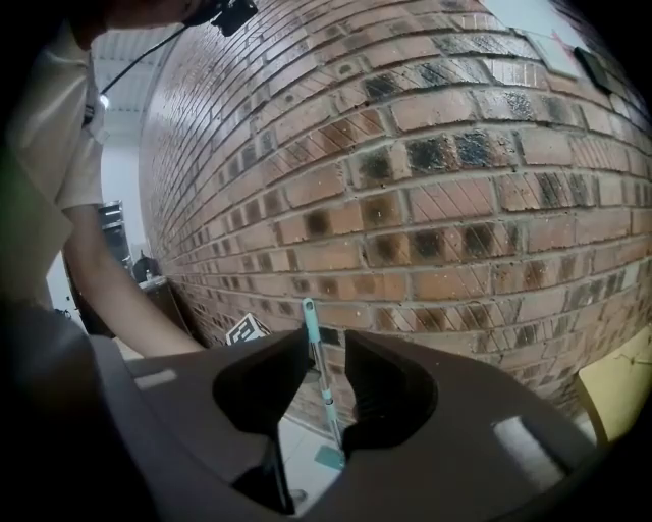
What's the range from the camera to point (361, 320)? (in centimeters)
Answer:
26.7cm
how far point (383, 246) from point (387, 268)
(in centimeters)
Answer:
3.5cm
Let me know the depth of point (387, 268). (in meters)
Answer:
0.222m
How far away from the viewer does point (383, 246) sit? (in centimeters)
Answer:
21.6cm
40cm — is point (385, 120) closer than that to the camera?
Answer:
yes
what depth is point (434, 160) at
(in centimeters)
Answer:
15.3cm
